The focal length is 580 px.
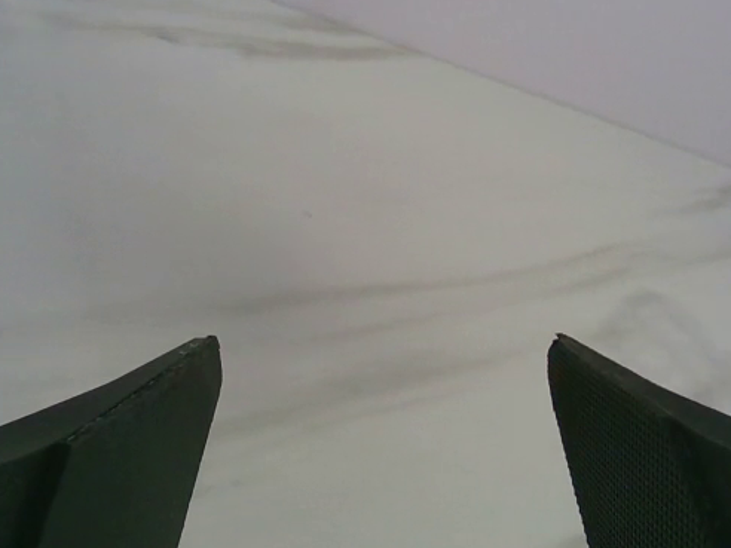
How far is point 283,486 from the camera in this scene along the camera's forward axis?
0.298 metres

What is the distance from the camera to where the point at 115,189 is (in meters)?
0.366

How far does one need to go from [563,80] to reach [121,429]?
1.753 ft

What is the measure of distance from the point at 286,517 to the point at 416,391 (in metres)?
0.103

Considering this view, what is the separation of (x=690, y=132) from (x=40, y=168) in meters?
0.556

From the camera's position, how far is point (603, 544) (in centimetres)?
11.2

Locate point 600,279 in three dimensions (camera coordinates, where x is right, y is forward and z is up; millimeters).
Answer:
(179, 436, -5)

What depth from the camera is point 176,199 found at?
1.225ft

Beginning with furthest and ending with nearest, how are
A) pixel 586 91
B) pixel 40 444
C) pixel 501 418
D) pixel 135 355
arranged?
pixel 586 91
pixel 501 418
pixel 135 355
pixel 40 444

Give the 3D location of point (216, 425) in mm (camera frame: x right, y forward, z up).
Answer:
(-78, 305, -79)

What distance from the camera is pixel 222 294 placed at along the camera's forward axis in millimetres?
347

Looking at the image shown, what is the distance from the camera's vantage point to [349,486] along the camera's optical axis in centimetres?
30.6

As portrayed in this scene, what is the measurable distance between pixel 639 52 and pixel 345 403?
410 mm

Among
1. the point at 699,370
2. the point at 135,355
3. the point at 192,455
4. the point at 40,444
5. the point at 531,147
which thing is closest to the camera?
the point at 40,444

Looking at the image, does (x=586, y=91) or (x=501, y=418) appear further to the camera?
(x=586, y=91)

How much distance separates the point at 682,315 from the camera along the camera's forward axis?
440 millimetres

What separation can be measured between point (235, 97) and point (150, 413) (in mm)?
367

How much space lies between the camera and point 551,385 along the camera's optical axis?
148 millimetres

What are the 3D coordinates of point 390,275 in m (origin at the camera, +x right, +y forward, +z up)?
(0.016, 0.386, -0.001)

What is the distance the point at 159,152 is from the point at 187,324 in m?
0.130

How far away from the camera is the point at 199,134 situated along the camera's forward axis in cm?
40.7

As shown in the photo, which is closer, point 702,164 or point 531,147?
point 531,147

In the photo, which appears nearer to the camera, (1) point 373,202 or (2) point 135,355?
(2) point 135,355
